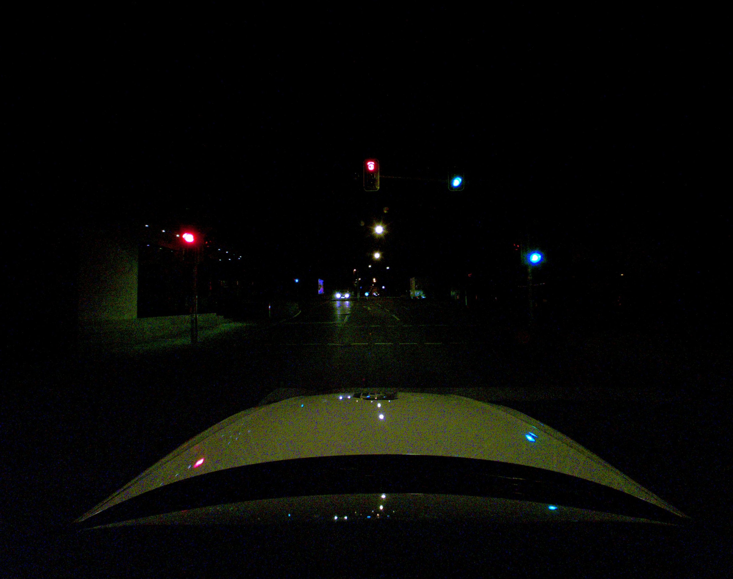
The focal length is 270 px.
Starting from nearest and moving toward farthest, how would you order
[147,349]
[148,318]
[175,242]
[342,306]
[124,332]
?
1. [147,349]
2. [124,332]
3. [148,318]
4. [175,242]
5. [342,306]

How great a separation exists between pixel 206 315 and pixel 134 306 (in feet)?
11.1

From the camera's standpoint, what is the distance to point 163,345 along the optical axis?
7574mm

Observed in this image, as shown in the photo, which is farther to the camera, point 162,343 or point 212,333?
point 212,333

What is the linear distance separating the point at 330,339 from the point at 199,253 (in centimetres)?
476

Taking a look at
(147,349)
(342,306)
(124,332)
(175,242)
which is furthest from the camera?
(342,306)

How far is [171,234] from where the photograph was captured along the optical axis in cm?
807

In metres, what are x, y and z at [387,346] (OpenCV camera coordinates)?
(0.44, 1.57, 7.44)

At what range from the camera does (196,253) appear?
814 centimetres

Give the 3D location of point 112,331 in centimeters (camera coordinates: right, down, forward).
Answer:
(-666, 111, 705)

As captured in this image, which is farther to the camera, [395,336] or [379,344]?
[395,336]

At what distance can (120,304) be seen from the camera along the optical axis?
7.30 meters

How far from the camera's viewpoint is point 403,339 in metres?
8.35

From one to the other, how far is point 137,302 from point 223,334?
254cm

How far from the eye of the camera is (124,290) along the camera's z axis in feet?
24.3

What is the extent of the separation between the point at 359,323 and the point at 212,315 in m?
6.18

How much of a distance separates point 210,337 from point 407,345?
6.34 m

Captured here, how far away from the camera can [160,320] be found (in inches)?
340

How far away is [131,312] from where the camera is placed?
7600 millimetres

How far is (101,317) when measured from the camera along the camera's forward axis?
22.3 feet

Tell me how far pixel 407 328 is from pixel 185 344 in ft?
24.5

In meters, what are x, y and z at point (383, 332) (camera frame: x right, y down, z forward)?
(0.41, 1.57, 9.77)

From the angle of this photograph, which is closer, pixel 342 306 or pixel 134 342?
pixel 134 342
